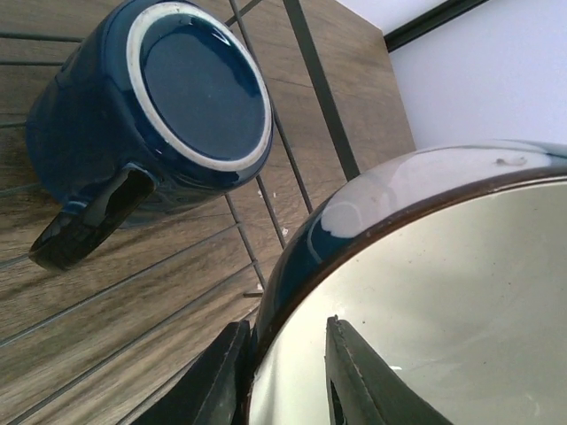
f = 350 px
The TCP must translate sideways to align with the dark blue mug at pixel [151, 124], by 1.8 inches to the left.
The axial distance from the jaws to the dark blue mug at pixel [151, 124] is 1.9 inches.
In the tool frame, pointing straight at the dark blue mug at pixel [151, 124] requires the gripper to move up.
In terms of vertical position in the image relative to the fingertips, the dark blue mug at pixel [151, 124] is further up.
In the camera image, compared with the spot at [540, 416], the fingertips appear higher.
